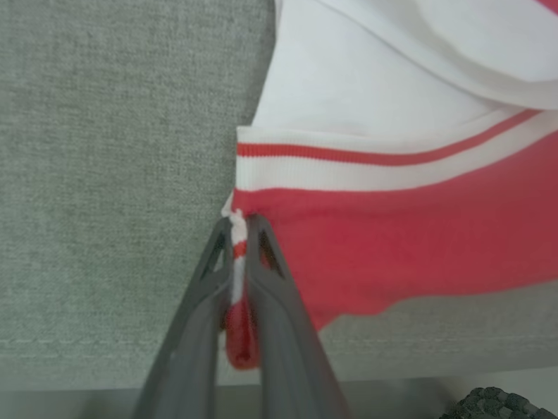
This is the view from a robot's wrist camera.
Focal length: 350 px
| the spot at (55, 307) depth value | 10.1 centimeters |
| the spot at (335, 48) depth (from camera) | 12.2 centimeters |
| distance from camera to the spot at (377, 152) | 12.7 centimeters |
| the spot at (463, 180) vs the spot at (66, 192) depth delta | 4.0 centimeters |
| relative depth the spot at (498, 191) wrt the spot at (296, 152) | 2.4 centimeters |
